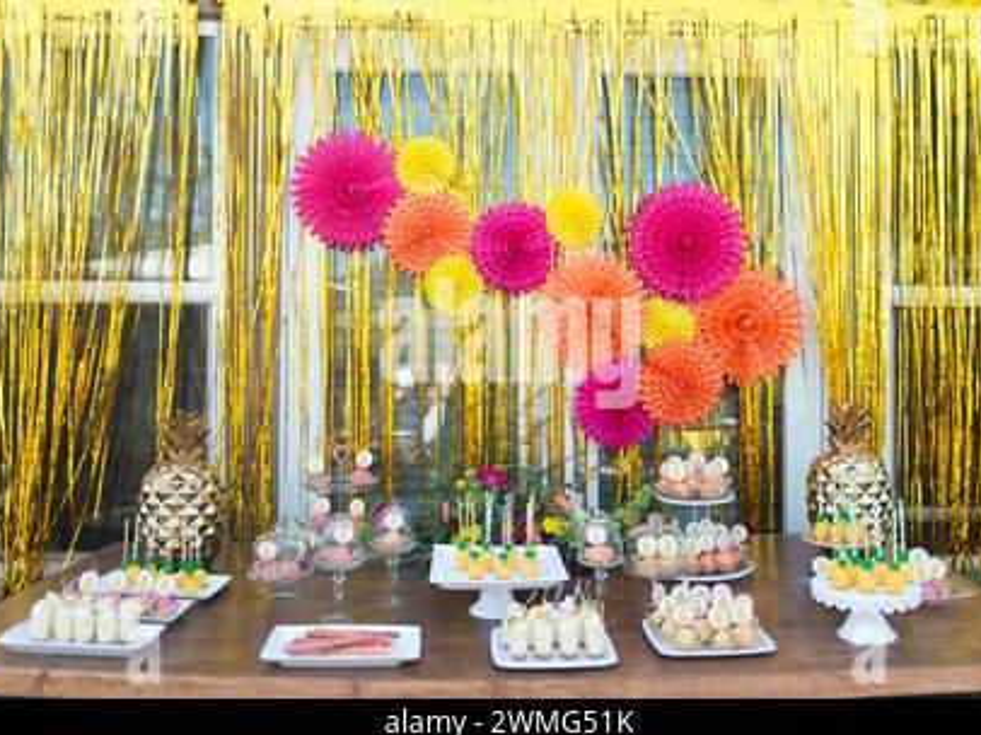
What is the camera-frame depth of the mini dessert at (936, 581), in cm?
188.9
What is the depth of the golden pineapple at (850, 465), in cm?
234.9
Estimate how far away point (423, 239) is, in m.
2.156
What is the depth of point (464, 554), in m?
1.874
